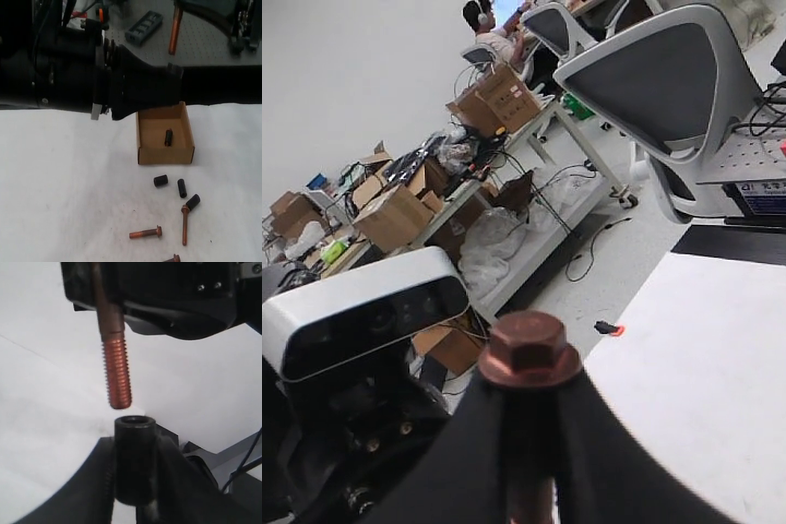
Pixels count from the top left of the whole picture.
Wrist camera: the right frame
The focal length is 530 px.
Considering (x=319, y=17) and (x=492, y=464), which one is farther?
(x=319, y=17)

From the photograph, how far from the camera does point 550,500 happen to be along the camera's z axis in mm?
107

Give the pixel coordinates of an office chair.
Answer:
(663, 77)

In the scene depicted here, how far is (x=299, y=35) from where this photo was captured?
383.2 centimetres

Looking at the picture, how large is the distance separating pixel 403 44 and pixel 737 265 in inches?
154.25

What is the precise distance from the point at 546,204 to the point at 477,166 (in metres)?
0.421

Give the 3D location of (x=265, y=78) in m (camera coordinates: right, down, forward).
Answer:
(-1.833, -1.307, 3.794)

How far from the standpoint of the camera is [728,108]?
1.174 metres

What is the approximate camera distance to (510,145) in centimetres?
237.3

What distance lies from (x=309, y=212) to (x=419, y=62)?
1.479 metres

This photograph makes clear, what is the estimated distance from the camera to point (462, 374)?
2.572 m

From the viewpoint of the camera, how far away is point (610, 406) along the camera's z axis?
2.345ft

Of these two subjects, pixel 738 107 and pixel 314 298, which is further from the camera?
pixel 738 107

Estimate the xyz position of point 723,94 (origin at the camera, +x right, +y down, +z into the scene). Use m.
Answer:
(0.429, -0.361, 1.151)

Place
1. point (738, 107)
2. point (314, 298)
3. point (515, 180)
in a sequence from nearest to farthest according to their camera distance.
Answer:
point (314, 298), point (738, 107), point (515, 180)

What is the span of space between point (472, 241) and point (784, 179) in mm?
2084

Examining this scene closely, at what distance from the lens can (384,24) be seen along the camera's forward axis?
4005 millimetres

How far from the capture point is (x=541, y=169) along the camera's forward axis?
2979mm
